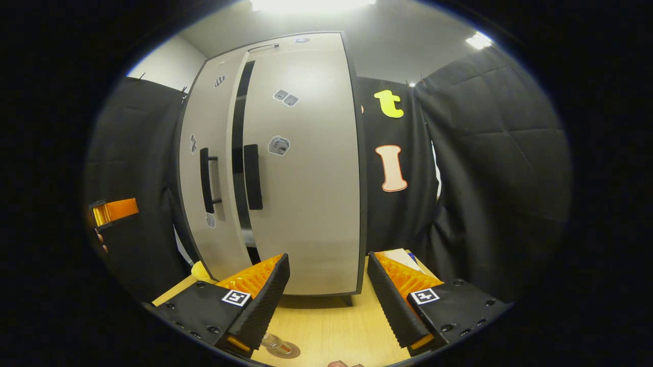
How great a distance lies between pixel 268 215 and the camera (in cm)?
32.3

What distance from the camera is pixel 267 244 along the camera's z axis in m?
0.333

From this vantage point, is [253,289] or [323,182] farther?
[323,182]

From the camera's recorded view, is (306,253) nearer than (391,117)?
Yes

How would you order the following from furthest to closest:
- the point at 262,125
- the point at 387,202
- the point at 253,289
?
1. the point at 387,202
2. the point at 262,125
3. the point at 253,289

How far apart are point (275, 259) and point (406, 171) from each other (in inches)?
37.77

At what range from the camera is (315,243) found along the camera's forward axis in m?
0.345

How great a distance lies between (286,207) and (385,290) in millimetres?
271

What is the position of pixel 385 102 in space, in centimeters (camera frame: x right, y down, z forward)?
(40.7, -66.3, 92.1)

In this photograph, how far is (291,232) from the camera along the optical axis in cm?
33.5

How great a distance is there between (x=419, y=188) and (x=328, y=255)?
814 mm

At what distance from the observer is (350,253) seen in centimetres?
35.8

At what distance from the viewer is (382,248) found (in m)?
0.886

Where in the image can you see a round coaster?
(286, 349)

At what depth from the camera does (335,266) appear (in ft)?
1.181

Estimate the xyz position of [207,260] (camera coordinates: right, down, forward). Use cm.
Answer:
(-36.8, 25.7, 34.2)

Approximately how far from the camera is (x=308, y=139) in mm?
307

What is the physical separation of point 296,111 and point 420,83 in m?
1.180
